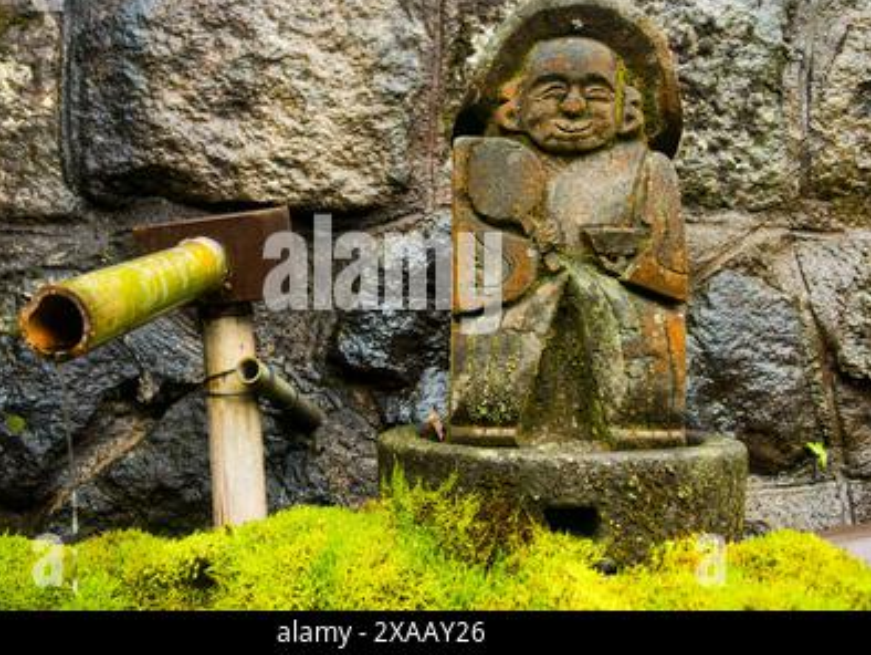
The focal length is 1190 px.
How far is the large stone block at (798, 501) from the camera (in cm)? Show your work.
Endpoints: (746, 505), (849, 505)
Actual span: about 16.2 cm
Span in pixels = 849 - 746 = 103 px
Distance = focal length * actual span / span in pixels = 1190 * 16.2 / 103 = 187.2 cm
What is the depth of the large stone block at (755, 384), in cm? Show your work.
Endpoints: (736, 269), (761, 474)
Actual span: about 32.5 cm
Span in pixels = sqrt((761 - 736)^2 + (474 - 269)^2) = 207 px
Distance = focal length * actual span / span in pixels = 1190 * 32.5 / 207 = 186.8 cm
